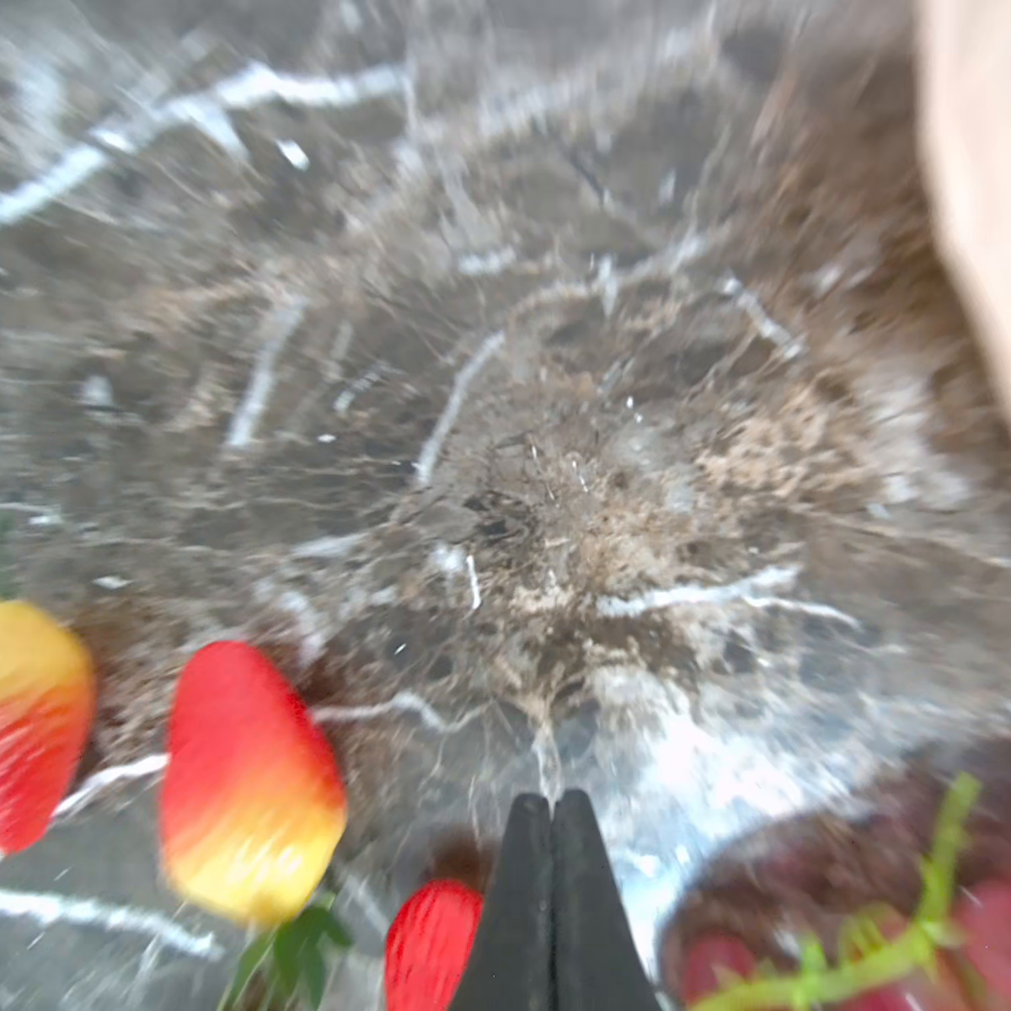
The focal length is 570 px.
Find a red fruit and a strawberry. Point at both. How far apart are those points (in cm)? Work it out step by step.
Red fruit: pixel (429, 938), depth ≈ 12.5 cm
Strawberry: pixel (254, 798), depth ≈ 12.2 cm
Offset in the image plane ≈ 4.8 cm
Depth offset = 12.5 - 12.2 = 0.3 cm
Straight-line distance = √(offset in the image plane² + depth offset²) = √(4.8² + 0.3²) = 4.8 cm
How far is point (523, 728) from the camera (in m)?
0.14
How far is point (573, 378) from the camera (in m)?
0.14
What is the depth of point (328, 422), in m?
0.15
